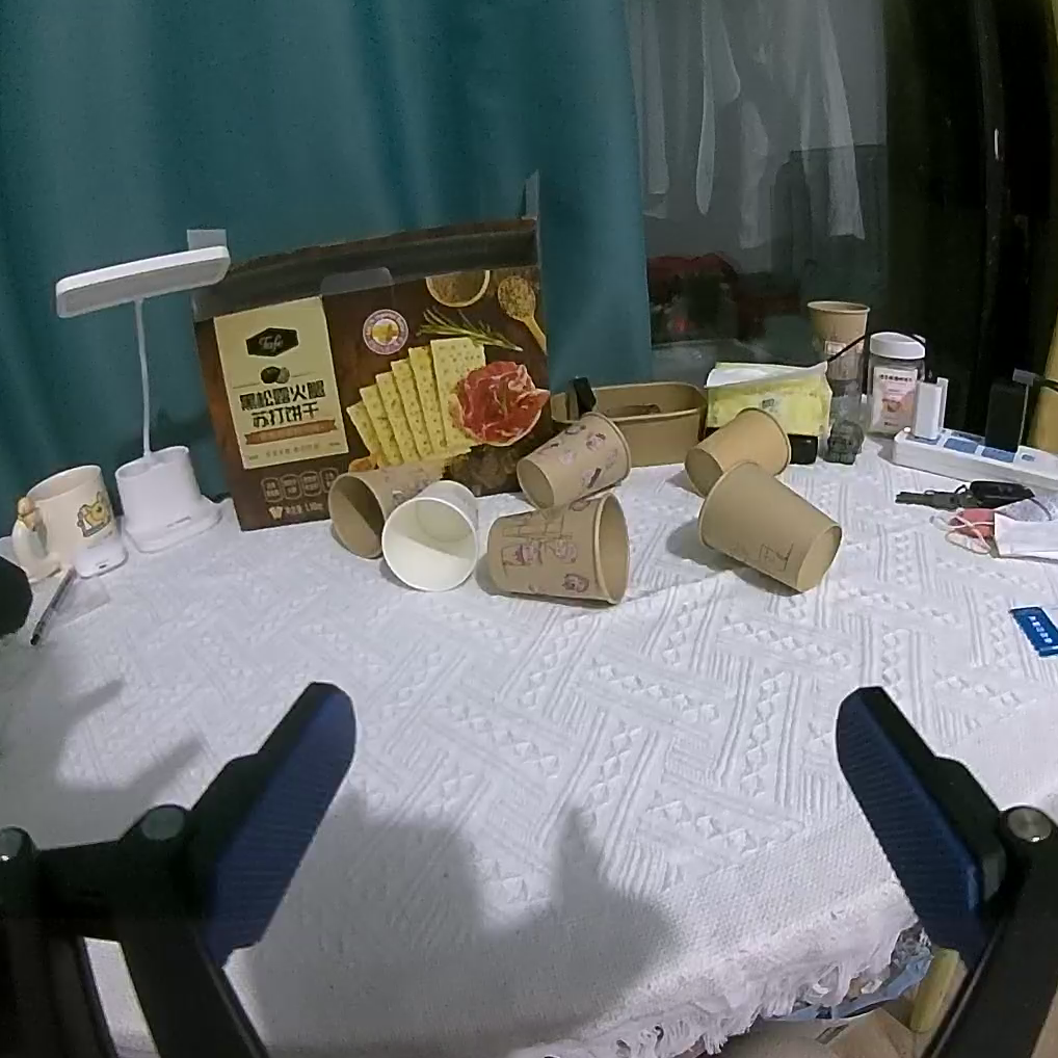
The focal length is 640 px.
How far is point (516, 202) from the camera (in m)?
0.615
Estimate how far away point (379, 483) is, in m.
0.501
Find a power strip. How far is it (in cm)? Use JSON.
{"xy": [983, 455], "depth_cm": 54.5}
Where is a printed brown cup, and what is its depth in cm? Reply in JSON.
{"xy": [559, 549], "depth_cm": 41.0}
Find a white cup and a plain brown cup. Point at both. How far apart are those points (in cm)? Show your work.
White cup: at (432, 533), depth ~ 46.1 cm
Plain brown cup: at (770, 528), depth ~ 41.4 cm
Difference across the image ~ 23.7 cm
Depth difference = 46.1 - 41.4 = 4.7 cm
Total distance = sqrt(difference across the image**2 + depth difference**2) = sqrt(23.7**2 + 4.7**2) = 24.2 cm
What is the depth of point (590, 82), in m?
0.523
